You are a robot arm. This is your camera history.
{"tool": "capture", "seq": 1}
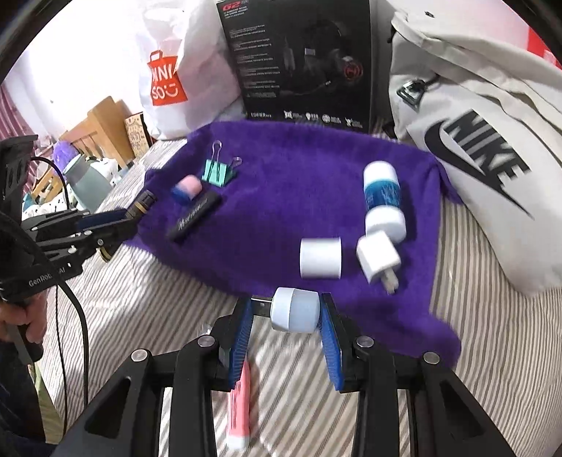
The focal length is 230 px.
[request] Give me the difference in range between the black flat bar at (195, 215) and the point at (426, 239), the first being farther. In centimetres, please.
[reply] Roughly 8.4 centimeters.
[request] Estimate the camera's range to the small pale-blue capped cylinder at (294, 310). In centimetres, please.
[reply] Close to 10.1 centimeters.
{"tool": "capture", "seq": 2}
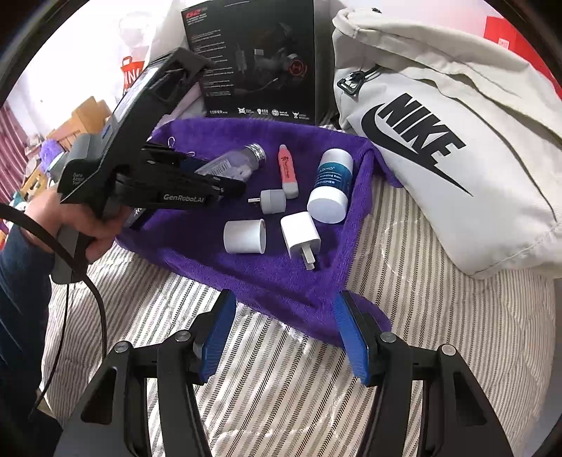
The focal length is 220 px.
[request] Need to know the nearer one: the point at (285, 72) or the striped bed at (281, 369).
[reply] Pretty sure it's the striped bed at (281, 369).
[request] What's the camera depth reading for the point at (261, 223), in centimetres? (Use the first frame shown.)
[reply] Depth: 22.6 centimeters.
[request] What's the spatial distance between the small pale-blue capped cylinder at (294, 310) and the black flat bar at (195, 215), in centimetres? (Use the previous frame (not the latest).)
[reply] I get 17.8 centimeters.
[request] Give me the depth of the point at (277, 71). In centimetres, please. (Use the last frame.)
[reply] It's about 23.9 centimeters away.
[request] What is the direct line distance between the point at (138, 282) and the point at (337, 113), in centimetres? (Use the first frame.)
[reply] Roughly 34.3 centimeters.
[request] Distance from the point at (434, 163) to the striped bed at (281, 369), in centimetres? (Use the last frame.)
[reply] ~21.1 centimeters
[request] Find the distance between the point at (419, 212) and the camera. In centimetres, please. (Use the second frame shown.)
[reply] Maybe 20.7 centimeters.
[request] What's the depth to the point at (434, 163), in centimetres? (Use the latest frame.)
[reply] Approximately 14.6 centimeters.
